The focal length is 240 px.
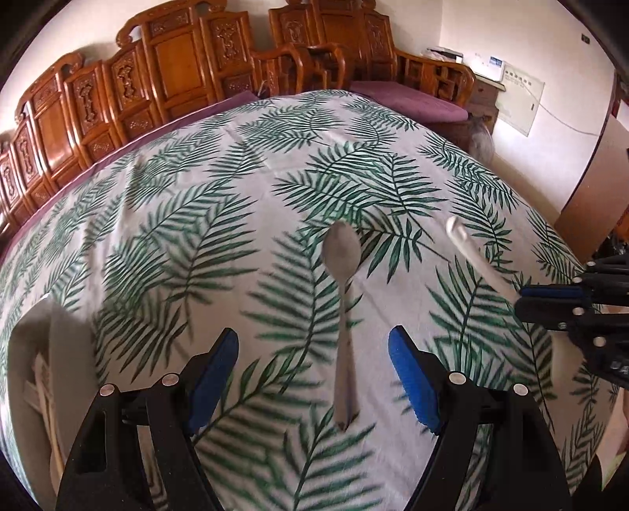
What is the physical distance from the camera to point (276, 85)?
65.9 cm

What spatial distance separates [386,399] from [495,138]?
5.892 feet

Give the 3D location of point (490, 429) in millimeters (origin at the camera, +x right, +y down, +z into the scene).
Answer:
(116, 106, 99)

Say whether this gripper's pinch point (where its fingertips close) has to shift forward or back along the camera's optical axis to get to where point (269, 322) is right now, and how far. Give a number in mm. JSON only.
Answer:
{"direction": "forward", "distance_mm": 23}

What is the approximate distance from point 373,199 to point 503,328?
164 millimetres

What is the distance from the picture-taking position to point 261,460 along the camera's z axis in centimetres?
10.2

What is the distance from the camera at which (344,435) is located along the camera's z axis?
111mm

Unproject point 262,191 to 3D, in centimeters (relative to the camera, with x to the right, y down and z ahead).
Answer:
(-5.2, -7.7, 23.2)

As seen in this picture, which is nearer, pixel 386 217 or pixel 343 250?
pixel 343 250

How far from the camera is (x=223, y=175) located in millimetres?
256

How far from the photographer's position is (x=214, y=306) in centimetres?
16.0

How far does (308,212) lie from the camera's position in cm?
21.2

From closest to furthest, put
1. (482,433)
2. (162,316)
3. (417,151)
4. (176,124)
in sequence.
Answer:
(482,433)
(162,316)
(417,151)
(176,124)

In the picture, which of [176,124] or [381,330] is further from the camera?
[176,124]

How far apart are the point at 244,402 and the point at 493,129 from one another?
1.849m

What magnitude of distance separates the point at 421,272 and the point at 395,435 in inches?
4.64

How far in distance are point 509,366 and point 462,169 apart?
256mm

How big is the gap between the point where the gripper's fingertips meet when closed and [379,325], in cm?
4.7

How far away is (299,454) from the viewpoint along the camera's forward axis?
0.345 ft

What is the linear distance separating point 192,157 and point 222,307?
258 millimetres

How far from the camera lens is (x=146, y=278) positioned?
0.576 feet

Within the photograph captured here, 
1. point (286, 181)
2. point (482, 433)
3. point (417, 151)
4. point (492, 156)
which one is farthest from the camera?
point (492, 156)

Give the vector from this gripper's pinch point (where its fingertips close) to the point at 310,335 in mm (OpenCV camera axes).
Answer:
(-2, 8, 17)

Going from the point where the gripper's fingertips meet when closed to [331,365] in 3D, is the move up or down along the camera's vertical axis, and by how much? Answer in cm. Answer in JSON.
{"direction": "down", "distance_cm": 2.4}

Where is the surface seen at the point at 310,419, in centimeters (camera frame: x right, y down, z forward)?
(-0.2, 8.6, 11.7)

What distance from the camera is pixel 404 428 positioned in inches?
4.35

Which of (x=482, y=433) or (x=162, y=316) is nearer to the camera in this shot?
(x=482, y=433)
